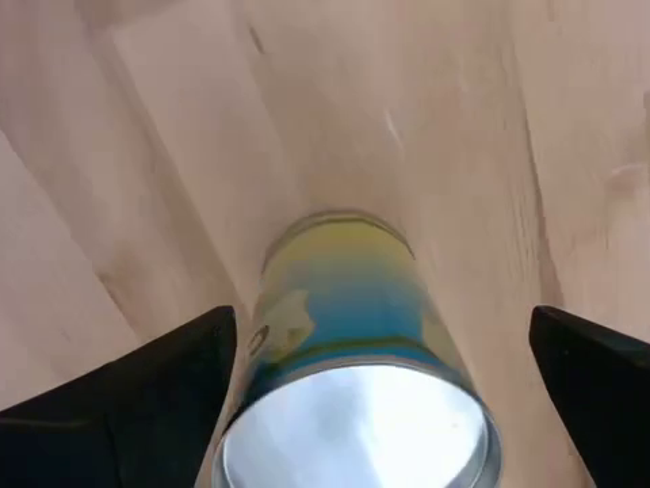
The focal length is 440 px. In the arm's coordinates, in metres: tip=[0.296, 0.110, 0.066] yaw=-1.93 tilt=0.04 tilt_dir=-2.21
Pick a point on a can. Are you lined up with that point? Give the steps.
Can: at (350, 366)
Spot straight below the gripper: (391, 321)
Gap right in the picture ≈ -0.011 m
Gap up in the picture ≈ 0.001 m
Picture right, in the arm's axes = (cos(yaw), sin(yaw)) = (cos(-1.93), sin(-1.93)) = (-0.352, -0.936)
Picture up, in the arm's axes = (-sin(yaw), cos(yaw)) = (0.936, -0.352)
Move = gap right × picture right + gap up × picture up = -0.011 × (-0.352, -0.936) + 0.001 × (0.936, -0.352) = (0.005, 0.010) m
Target = tip + move = (0.296, 0.110) + (0.005, 0.010) = (0.301, 0.120) m
Distance to move = √(0.005² + 0.010²) = 0.011 m
Lined up (within 0.02 m)? 0.011 < 0.02, so yes
